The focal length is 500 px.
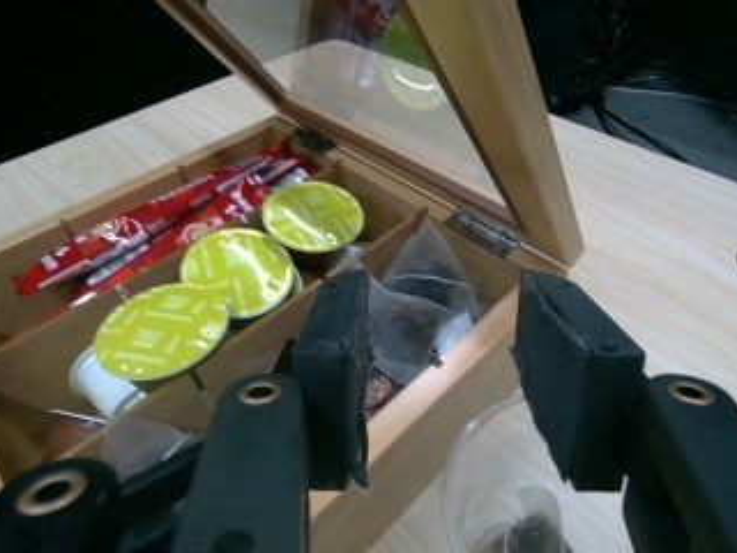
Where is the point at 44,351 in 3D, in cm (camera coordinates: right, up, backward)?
(-14.4, -3.3, -23.2)

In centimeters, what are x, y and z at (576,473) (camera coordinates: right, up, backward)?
(3.1, -2.9, -7.2)

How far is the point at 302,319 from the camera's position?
0.762ft

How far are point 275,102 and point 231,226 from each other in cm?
10.9

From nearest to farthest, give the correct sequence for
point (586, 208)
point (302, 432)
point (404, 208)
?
point (302, 432), point (404, 208), point (586, 208)

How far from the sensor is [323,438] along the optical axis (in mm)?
75

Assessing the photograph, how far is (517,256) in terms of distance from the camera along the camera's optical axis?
0.235 metres

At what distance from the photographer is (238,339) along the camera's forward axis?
0.212 meters

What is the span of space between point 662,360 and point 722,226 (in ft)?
0.479

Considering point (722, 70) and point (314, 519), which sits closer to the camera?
point (314, 519)

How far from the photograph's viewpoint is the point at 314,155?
31.5 centimetres

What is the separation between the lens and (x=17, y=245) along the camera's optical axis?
26.8cm

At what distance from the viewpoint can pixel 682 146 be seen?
1546 millimetres

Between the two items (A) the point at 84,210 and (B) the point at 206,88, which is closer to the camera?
(A) the point at 84,210

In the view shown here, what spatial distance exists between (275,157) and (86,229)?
0.112m

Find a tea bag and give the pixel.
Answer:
(528, 531)

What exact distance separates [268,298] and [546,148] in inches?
5.66

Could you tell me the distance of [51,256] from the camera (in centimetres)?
25.2

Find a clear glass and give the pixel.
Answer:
(489, 485)
